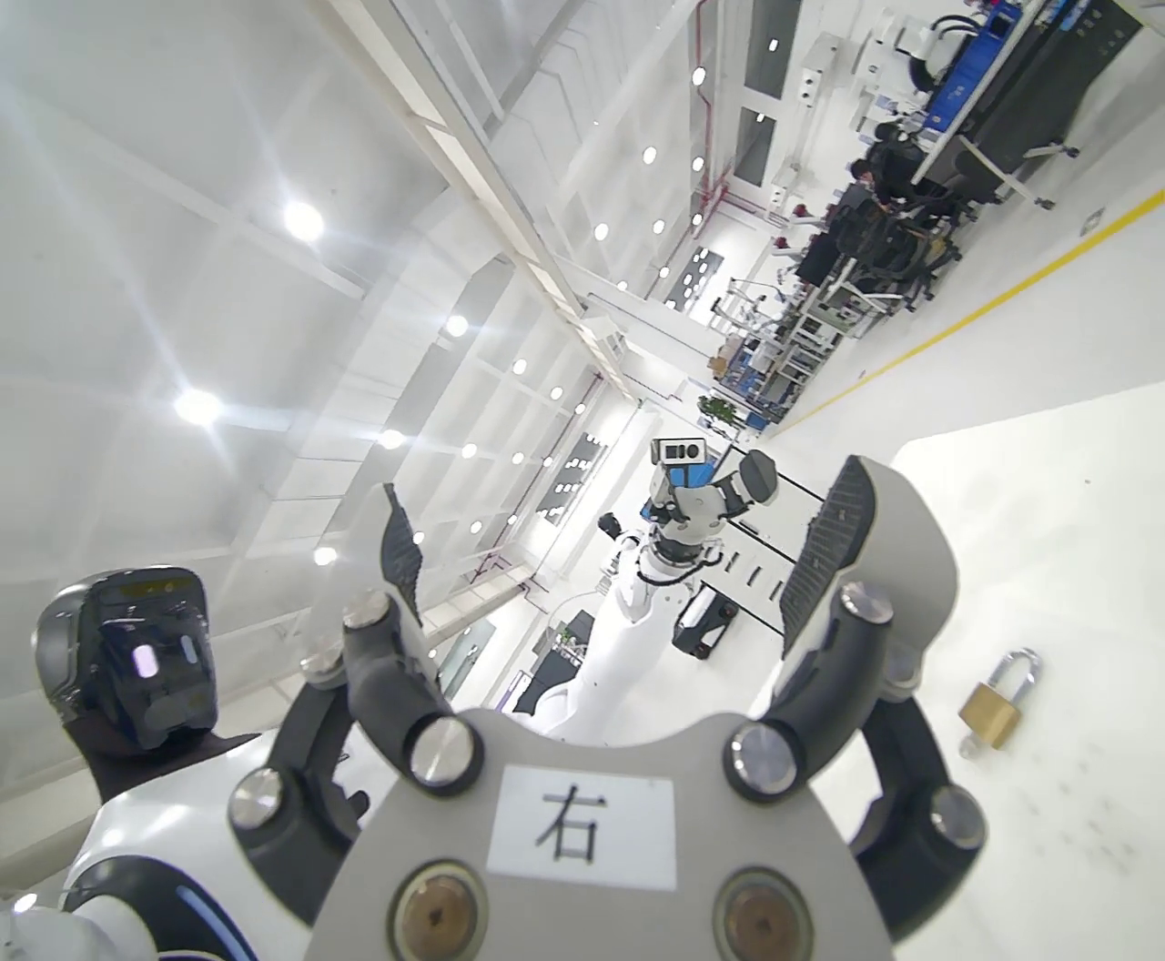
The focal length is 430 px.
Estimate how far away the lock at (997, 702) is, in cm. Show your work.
True span ≈ 3.8 cm
Endpoints: (976, 688), (1019, 718)
Span in the image = √((1019 - 976)² + (718 - 688)²) = 52 px
Depth = focal length · true span / span in the image = 430 · 3.8 / 52 = 31.4 cm
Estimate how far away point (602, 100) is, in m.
5.112
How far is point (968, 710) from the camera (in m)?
0.335
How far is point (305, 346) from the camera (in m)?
4.169
